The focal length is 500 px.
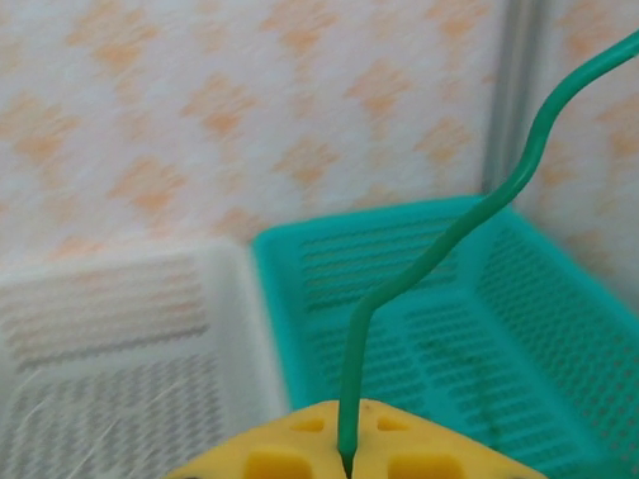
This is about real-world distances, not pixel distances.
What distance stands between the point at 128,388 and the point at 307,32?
0.344 metres

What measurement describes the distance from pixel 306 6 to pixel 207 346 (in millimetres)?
316

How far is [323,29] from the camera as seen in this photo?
41.2 cm

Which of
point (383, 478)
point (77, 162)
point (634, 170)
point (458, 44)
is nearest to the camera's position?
point (383, 478)

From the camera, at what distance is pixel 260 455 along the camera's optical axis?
7.2 cm

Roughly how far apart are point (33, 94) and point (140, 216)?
0.125 meters

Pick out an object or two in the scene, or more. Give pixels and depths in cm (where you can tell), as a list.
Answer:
- green cable (502, 191)
- teal basket (578, 370): 39.0 cm

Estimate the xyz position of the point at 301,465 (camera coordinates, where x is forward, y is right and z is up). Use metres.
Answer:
(0.071, -0.003, -0.032)

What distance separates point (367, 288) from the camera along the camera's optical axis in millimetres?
516

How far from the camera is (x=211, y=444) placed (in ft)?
1.299

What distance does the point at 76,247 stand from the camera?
452 mm

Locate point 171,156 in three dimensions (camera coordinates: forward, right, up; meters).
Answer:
(0.433, -0.126, 0.071)

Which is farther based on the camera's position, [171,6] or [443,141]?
[443,141]

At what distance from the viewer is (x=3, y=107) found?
1.246 ft

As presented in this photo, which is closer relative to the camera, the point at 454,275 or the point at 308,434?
the point at 308,434

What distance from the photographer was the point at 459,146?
1.670 feet

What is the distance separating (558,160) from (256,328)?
1.040ft

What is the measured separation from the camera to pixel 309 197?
0.492 meters
